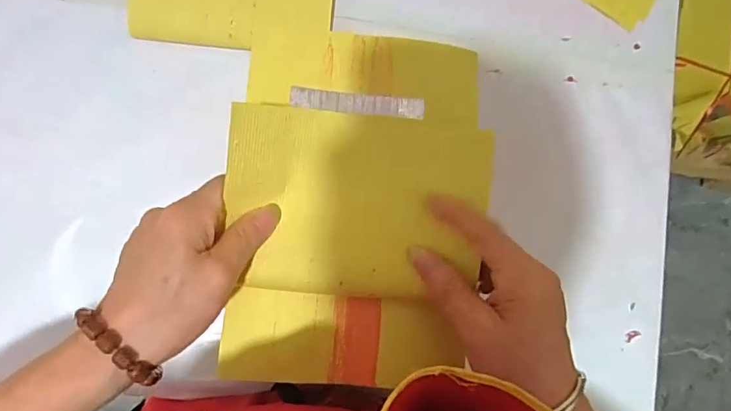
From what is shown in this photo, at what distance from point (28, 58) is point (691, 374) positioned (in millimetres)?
1654

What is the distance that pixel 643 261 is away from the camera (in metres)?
0.45

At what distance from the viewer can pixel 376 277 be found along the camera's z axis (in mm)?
296

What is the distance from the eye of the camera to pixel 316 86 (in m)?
0.33

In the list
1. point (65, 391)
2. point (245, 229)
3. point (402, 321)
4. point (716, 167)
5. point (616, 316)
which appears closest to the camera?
point (65, 391)

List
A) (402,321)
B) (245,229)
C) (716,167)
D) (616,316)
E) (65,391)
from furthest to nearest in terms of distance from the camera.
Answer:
1. (716,167)
2. (616,316)
3. (402,321)
4. (245,229)
5. (65,391)

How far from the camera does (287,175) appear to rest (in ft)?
0.96

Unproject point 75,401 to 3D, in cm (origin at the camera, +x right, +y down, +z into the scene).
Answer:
(-12.8, 8.6, 22.3)

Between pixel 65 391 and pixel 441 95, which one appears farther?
pixel 441 95

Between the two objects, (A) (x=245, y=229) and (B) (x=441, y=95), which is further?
(B) (x=441, y=95)

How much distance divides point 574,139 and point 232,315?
324mm

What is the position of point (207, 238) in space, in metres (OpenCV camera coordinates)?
(-0.081, 0.017, 0.261)

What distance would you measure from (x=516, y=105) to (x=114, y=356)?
1.202ft

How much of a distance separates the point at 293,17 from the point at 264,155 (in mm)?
177

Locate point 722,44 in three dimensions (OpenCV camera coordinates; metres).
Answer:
(0.731, -0.329, 1.036)

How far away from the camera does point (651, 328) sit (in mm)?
440

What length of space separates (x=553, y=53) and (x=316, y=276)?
0.31 metres

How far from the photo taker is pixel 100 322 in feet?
0.78

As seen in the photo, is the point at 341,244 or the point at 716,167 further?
the point at 716,167

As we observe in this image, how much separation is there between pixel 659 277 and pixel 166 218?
41.0 centimetres

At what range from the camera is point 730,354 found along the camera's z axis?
1.42 metres

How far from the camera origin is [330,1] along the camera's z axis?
407 millimetres

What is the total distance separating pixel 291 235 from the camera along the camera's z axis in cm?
29.7
